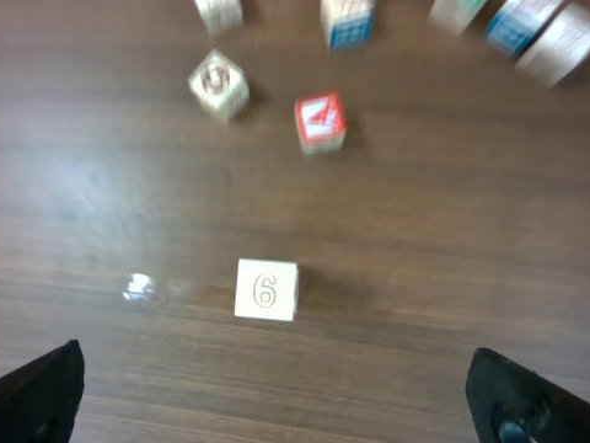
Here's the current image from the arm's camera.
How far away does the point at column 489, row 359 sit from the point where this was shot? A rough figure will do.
roughly 0.09 meters

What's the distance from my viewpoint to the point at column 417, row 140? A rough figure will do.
roughly 0.30 meters

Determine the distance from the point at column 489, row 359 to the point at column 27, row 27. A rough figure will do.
roughly 0.42 meters

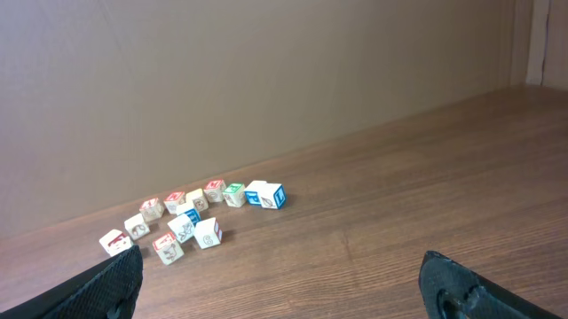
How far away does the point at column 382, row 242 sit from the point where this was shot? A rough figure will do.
roughly 0.33 meters

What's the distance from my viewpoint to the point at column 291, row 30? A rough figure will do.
roughly 0.54 meters

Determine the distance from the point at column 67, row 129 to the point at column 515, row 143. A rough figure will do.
roughly 0.81 meters

